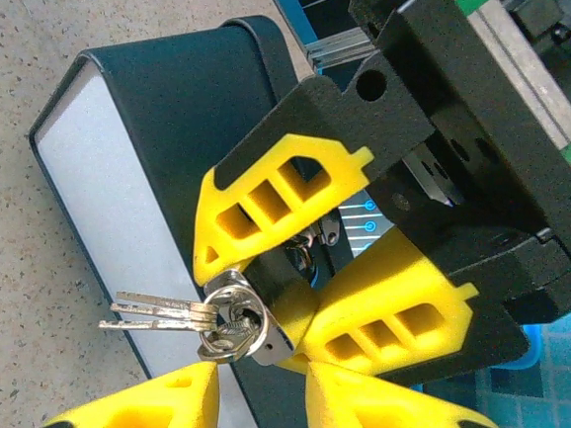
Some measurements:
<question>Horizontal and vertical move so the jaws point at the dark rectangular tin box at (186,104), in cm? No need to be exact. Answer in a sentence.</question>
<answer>Along its own axes, the gripper should go toward the dark rectangular tin box at (186,104) by 3 cm left and 5 cm up.</answer>
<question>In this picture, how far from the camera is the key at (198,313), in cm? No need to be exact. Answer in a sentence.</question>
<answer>The camera sees the key at (198,313) at a depth of 10 cm.</answer>
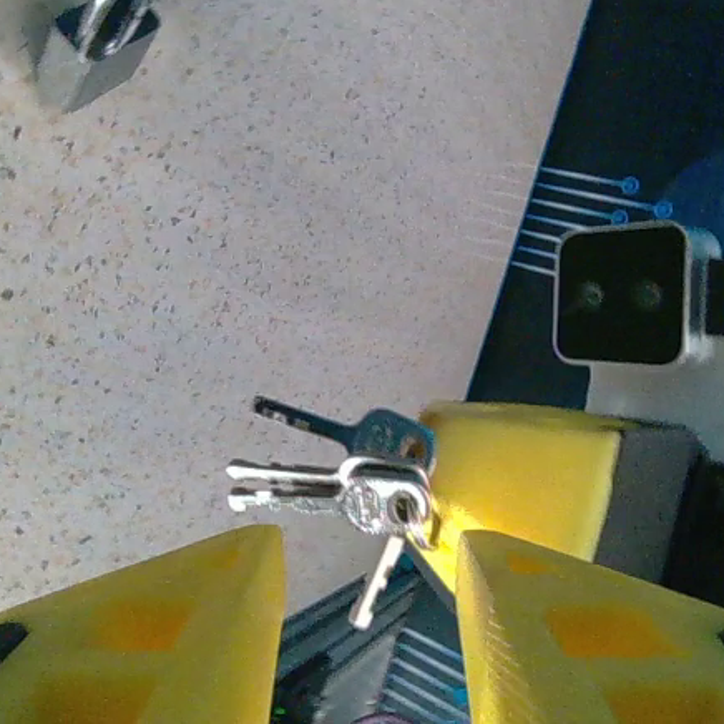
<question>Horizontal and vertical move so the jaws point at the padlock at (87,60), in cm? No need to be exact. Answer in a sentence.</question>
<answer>Along its own axes, the gripper should go toward the padlock at (87,60) by 7 cm left and 6 cm up.</answer>
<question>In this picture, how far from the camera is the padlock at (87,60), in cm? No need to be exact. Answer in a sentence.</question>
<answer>The camera sees the padlock at (87,60) at a depth of 17 cm.</answer>
